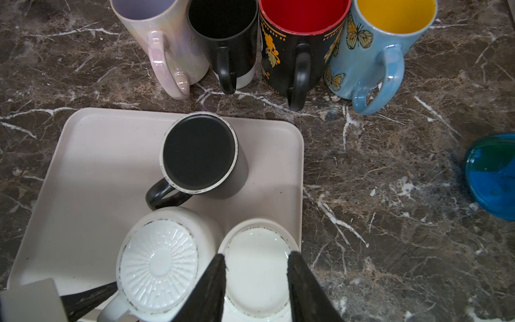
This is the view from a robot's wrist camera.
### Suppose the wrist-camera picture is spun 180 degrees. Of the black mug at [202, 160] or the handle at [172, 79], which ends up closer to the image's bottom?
the handle

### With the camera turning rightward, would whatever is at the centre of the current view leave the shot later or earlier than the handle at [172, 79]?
later

